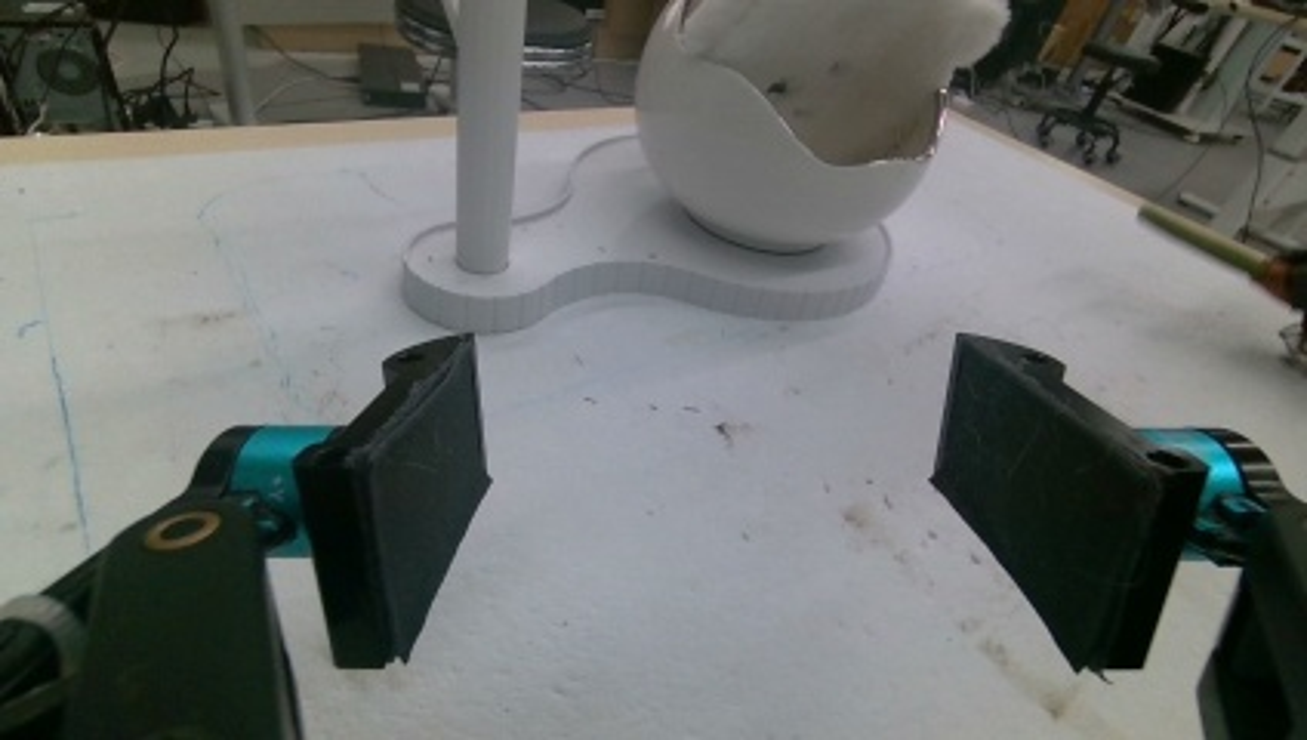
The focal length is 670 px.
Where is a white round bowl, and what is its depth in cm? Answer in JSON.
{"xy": [778, 201], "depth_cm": 27.2}
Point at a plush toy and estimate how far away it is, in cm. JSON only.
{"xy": [852, 60], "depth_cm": 26.7}
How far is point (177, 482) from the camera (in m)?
0.176
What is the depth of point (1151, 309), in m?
0.386
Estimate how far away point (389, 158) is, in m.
0.341
